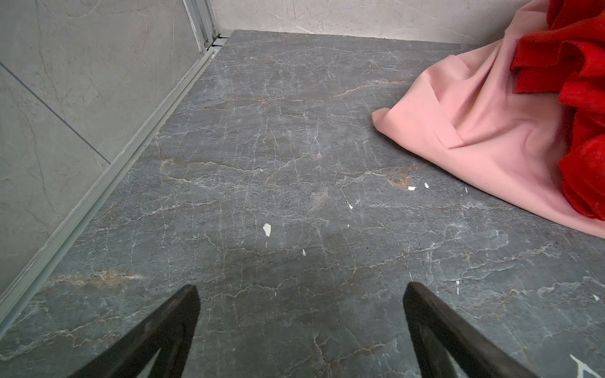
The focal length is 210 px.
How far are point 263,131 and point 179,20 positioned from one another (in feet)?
0.92

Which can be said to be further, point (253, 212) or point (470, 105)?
point (470, 105)

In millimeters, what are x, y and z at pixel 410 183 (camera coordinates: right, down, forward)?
(97, 3, 190)

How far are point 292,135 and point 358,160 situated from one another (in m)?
0.07

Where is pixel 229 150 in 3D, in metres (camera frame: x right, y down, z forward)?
(-0.075, -0.029, 0.216)

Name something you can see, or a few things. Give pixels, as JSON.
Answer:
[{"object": "red folds", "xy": [573, 65]}]

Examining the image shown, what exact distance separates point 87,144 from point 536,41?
0.46 metres

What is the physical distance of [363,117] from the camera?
0.785ft

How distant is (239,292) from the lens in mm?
144

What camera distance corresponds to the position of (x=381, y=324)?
133 mm

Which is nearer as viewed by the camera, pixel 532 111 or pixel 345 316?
pixel 345 316

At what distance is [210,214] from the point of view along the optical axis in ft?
0.58

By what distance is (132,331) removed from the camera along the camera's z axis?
60mm

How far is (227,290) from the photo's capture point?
145 millimetres

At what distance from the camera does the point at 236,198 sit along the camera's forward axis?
0.18 m

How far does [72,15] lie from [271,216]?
27.9cm

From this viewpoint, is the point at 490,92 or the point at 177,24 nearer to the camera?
the point at 490,92

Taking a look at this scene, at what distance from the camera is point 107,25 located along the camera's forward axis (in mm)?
246
